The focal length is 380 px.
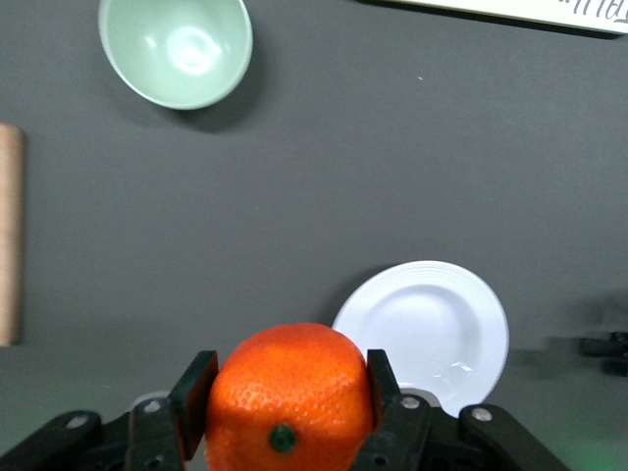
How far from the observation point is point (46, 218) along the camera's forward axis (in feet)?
1.367

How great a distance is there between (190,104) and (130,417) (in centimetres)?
31.9

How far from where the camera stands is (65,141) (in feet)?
1.334

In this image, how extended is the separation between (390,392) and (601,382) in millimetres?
580

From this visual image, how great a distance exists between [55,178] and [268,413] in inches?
16.34

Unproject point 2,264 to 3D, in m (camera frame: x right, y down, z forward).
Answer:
(-0.339, 0.027, 0.407)

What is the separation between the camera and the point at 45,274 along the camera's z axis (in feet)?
1.397

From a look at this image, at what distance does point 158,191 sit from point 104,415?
283mm

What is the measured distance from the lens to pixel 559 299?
504 millimetres

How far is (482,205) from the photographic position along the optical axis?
470 mm

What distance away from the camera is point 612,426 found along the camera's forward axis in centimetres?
54.9

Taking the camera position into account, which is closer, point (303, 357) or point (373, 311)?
point (303, 357)

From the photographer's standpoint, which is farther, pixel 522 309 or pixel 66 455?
pixel 522 309

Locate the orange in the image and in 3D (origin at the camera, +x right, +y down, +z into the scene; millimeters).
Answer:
[287, 393], at (-9, 50, 123)

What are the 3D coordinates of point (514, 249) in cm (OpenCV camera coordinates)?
(25.3, 1.3, 48.4)

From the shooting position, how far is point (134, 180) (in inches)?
16.54

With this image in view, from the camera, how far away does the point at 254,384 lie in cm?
12.6

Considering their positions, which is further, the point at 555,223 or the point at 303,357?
the point at 555,223
